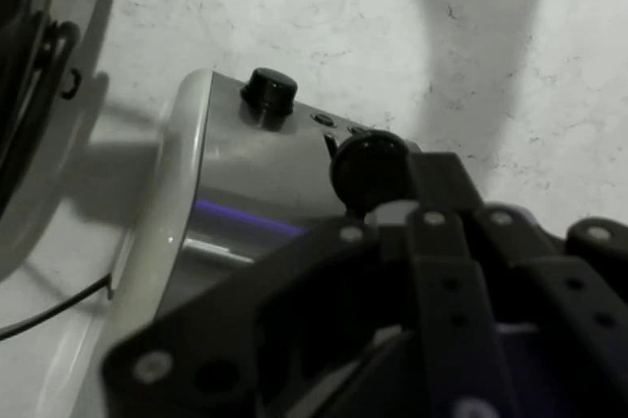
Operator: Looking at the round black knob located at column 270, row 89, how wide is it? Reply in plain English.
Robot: Approximately 0.025 metres.
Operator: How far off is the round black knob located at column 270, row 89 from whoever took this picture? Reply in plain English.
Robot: Somewhere near 0.301 metres.
